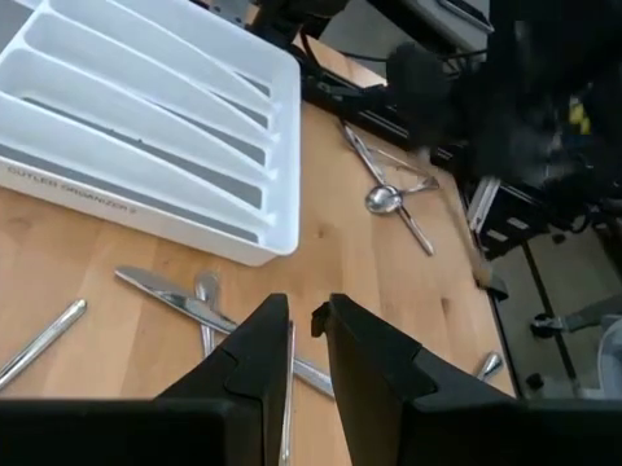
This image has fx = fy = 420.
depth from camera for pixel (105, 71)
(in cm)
38.3 cm
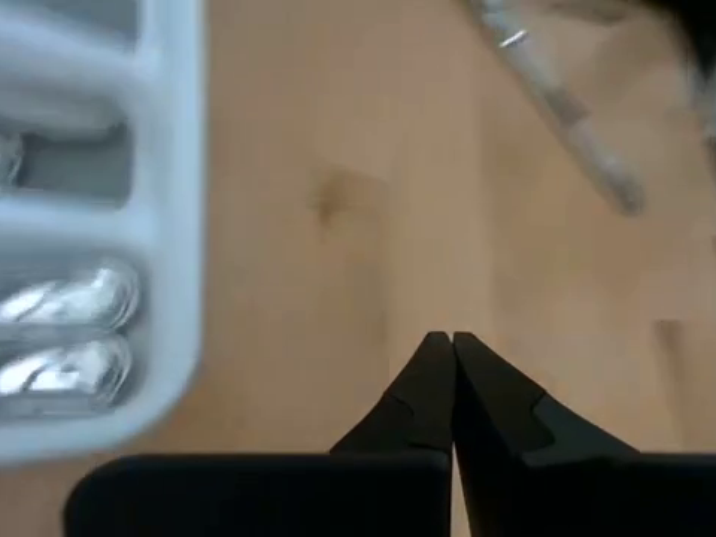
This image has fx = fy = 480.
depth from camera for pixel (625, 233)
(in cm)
23.6 cm
